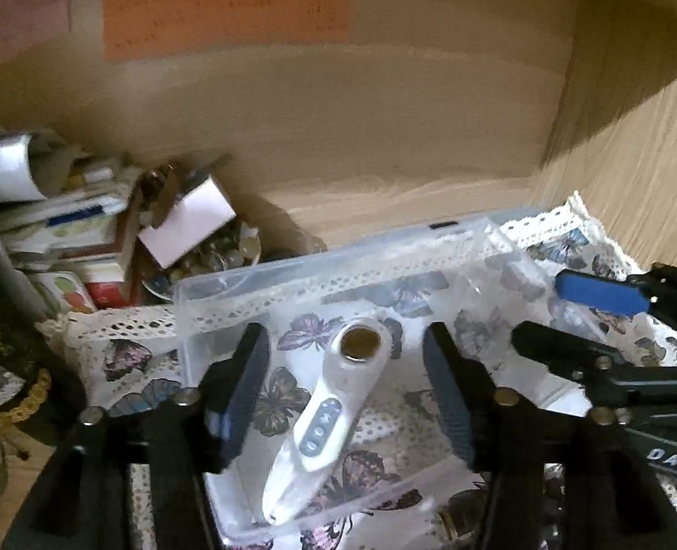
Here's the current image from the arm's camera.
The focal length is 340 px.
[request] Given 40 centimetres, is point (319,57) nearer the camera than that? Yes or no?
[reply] yes
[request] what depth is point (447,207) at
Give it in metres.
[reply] Around 0.420 metres.
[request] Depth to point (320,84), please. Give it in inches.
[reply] That's 10.4 inches.
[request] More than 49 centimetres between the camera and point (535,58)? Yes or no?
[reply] no
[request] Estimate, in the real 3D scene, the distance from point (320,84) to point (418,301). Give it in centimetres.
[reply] 21.3 centimetres
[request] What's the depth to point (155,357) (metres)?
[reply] Roughly 0.226 metres from the viewpoint.
